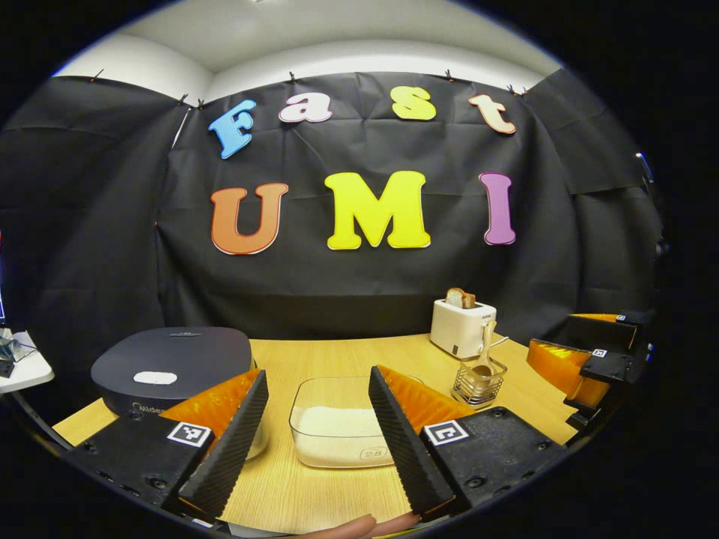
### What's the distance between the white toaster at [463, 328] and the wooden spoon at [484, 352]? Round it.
7 inches

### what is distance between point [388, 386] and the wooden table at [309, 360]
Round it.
Roughly 22 inches.

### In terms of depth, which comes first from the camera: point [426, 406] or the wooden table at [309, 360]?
Point [426, 406], it seems.

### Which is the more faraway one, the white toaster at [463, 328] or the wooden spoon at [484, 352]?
The white toaster lies farther out.

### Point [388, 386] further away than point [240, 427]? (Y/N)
Y.

